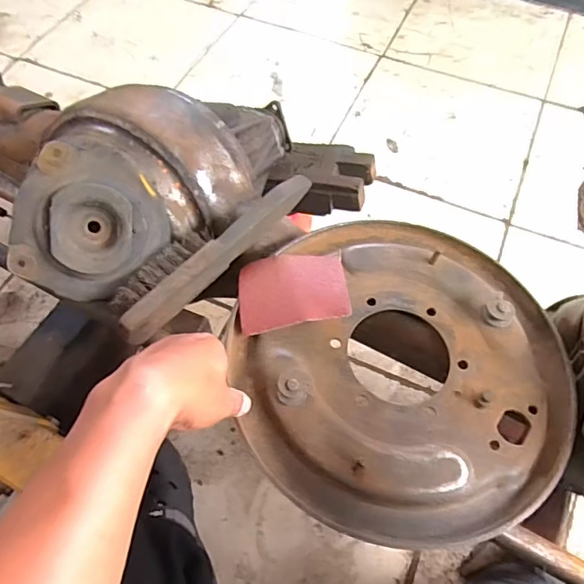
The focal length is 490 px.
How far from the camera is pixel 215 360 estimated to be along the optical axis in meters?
0.343

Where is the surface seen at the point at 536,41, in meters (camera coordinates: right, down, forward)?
(0.611, -0.625, 1.229)

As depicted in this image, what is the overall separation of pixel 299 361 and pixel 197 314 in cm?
29.3

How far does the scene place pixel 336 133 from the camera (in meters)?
1.085

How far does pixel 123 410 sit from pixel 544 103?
1.200 m

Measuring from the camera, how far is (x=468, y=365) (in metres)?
0.441

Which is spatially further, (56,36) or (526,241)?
(56,36)

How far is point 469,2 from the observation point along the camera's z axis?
131.3cm

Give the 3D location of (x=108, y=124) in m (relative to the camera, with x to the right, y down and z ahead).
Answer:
(-0.183, -0.166, 0.489)

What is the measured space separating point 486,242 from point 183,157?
0.660 meters

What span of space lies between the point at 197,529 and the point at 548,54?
1299 mm

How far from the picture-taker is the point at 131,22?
1230mm

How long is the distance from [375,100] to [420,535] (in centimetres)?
99.3

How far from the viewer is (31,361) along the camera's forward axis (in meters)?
0.641

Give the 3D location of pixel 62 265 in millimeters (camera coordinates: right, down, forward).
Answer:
(-206, -24, 443)

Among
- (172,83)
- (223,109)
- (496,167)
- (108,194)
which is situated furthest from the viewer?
(172,83)

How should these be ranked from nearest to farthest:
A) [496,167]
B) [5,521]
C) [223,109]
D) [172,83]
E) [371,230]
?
[5,521]
[371,230]
[223,109]
[496,167]
[172,83]

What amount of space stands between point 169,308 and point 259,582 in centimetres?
43.2

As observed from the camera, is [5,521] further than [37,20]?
No

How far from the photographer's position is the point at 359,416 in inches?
16.02

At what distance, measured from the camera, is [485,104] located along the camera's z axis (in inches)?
44.52

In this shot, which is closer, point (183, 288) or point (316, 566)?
point (183, 288)

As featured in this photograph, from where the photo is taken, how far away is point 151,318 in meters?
0.438
